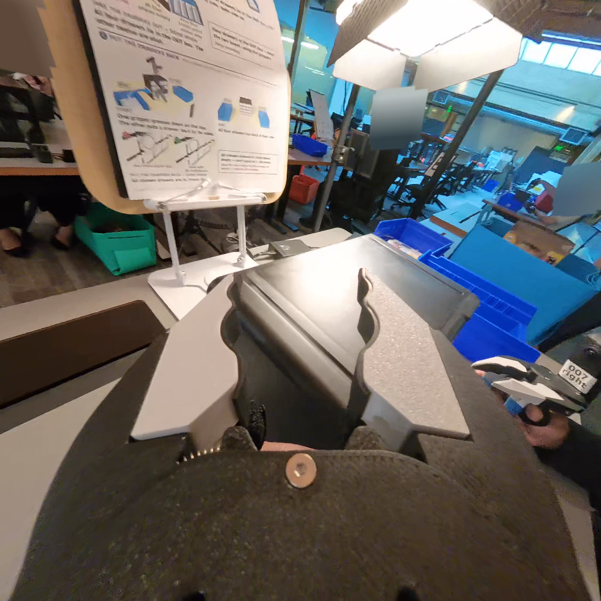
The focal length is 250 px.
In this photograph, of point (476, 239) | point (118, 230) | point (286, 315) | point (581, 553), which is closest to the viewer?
point (286, 315)

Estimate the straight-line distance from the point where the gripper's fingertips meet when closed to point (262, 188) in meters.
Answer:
0.402

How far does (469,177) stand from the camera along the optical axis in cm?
486.8

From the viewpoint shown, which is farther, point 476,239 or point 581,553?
point 476,239

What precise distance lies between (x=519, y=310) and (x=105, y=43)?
2.869 ft

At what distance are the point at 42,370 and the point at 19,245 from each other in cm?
188.6

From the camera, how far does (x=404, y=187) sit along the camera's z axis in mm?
4301

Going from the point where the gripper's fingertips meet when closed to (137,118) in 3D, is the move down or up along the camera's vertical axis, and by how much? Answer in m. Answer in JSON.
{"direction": "up", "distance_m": 0.211}

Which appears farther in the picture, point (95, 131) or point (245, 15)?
point (245, 15)

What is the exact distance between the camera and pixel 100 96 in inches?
11.25

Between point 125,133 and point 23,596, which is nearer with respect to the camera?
point 23,596

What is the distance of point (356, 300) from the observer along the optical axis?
225 millimetres

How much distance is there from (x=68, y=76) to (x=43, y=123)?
169.7 cm

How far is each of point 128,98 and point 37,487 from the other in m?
0.424

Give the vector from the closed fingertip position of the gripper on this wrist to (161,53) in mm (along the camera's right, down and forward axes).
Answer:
(-170, -286, 156)

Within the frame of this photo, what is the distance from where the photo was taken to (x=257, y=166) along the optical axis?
18.23 inches

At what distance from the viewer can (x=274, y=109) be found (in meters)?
0.439

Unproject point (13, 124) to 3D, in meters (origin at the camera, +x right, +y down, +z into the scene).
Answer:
(-1.272, -0.780, 1.119)

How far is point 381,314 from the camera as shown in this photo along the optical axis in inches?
3.90

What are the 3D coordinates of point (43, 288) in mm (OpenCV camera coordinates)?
(-1440, -69, 1412)

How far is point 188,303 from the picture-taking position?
1.469 ft

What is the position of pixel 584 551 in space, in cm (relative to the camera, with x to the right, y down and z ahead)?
(36.3, 32.1, 32.2)

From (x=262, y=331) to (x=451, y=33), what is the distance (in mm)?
601

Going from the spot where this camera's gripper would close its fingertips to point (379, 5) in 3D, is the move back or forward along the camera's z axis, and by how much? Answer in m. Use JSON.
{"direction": "forward", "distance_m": 0.212}

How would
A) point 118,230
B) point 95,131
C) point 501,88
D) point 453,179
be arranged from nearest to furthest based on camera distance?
point 95,131
point 118,230
point 453,179
point 501,88

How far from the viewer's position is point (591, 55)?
416.3 cm

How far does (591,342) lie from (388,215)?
3.920 metres
